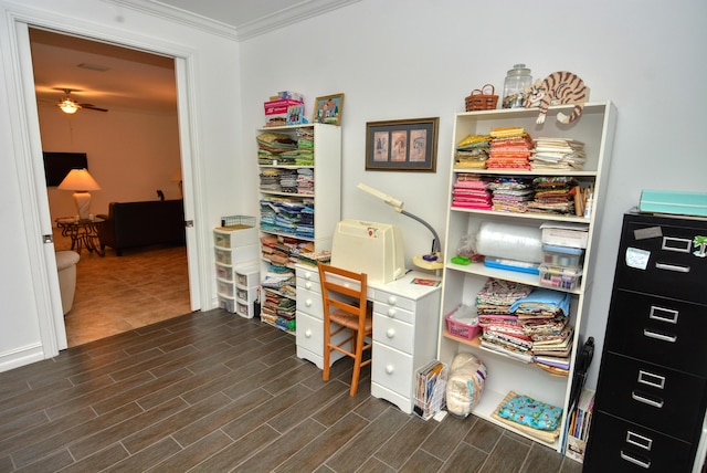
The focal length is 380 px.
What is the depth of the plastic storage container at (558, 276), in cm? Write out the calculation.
Endpoints: (539, 276), (581, 280)
Physical size ~ 20.4 cm
Size in pixels = sqrt((581 - 539)**2 + (280 - 276)**2) = 42 px
Depth = focal length * physical size / size in pixels = 380 * 20.4 / 42 = 184.6 cm
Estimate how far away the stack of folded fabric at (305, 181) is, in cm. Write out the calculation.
Endpoints: (305, 167), (305, 195)
Physical size ~ 21.6 cm
Size in pixels = 195 - 167 = 28 px
Depth = focal length * physical size / size in pixels = 380 * 21.6 / 28 = 293.1 cm
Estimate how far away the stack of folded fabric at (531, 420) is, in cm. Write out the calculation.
Endpoints: (495, 408), (559, 432)
Physical size ~ 38.2 cm
Size in pixels = sqrt((559 - 495)**2 + (432 - 408)**2) = 68 px
Depth = focal length * physical size / size in pixels = 380 * 38.2 / 68 = 213.5 cm
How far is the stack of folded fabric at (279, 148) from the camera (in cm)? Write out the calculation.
Endpoints: (257, 148), (297, 148)
Physical size ~ 33.8 cm
Size in pixels = 297 - 257 = 40 px
Depth = focal length * physical size / size in pixels = 380 * 33.8 / 40 = 321.1 cm
